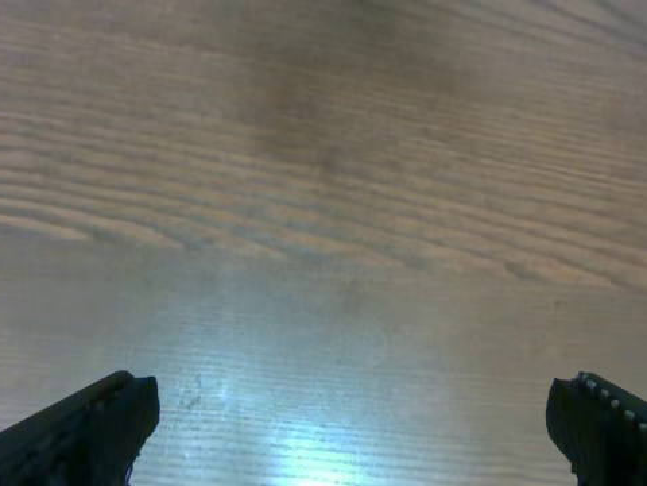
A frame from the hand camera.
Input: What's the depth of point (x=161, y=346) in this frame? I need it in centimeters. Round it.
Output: 31 cm.
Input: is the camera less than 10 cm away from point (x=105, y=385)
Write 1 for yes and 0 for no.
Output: 1
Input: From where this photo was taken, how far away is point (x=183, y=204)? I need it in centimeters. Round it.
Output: 32 cm.
